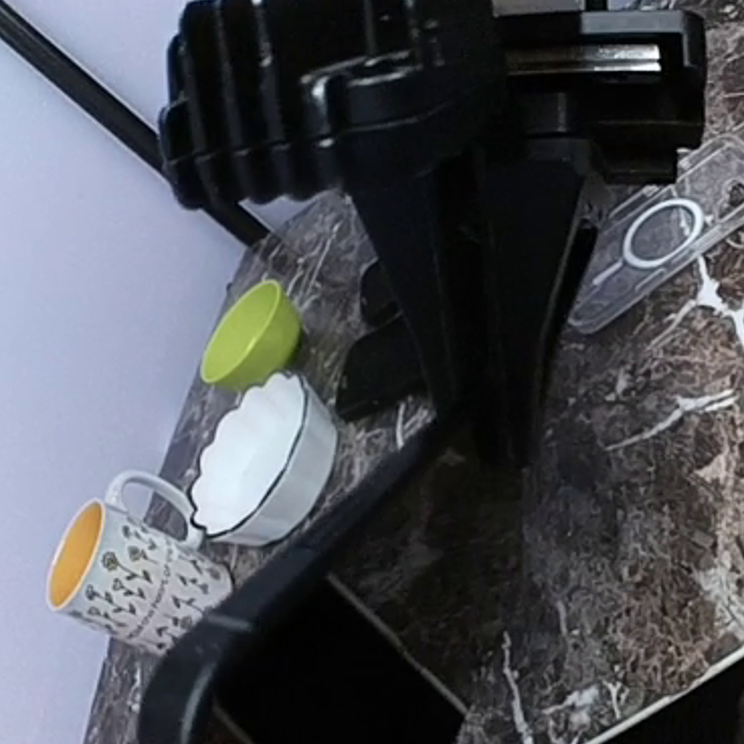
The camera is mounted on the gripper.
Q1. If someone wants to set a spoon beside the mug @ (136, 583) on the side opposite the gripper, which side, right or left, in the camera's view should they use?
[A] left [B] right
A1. A

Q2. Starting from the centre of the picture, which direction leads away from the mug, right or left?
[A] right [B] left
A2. A

